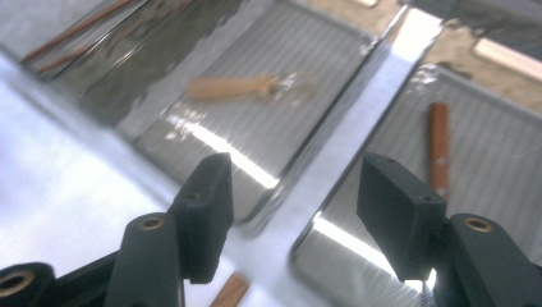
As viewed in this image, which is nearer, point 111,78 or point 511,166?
point 111,78

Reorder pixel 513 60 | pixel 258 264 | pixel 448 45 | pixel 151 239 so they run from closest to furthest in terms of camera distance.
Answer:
pixel 151 239, pixel 258 264, pixel 513 60, pixel 448 45

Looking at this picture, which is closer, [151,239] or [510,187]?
[151,239]

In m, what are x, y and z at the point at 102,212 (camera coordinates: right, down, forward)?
(-0.146, 0.052, 0.240)

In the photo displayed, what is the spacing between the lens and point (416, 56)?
30.0 centimetres

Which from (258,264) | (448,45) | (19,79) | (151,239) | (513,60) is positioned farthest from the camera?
(19,79)

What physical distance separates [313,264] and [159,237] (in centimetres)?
17.9

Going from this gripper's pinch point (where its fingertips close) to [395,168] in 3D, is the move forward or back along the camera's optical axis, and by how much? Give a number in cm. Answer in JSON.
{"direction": "back", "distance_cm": 2.6}

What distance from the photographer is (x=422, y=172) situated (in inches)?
9.66

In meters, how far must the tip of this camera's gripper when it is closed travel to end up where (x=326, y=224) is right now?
0.134

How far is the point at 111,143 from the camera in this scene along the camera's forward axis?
267mm

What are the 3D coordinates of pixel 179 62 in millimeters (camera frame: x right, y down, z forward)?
(-94, -95, 288)

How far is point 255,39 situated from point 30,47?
0.252m

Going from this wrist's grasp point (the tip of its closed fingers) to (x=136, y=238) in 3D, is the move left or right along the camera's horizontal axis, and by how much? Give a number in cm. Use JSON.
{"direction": "left", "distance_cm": 3.9}

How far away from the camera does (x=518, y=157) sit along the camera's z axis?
0.250 m

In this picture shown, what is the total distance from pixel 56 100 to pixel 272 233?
0.865 ft

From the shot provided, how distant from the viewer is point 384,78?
289 mm

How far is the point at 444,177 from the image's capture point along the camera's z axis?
22.9cm

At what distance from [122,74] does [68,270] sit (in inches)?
6.46

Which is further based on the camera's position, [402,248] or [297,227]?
[297,227]

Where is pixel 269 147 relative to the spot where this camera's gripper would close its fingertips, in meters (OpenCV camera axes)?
(-0.010, -0.012, 0.147)

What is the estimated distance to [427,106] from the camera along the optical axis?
0.274m

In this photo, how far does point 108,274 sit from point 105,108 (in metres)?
0.199

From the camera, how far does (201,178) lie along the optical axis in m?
0.082

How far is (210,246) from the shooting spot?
2.84 inches

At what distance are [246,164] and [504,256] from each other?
21.0 cm

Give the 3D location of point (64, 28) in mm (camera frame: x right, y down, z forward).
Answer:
(-244, -148, 327)
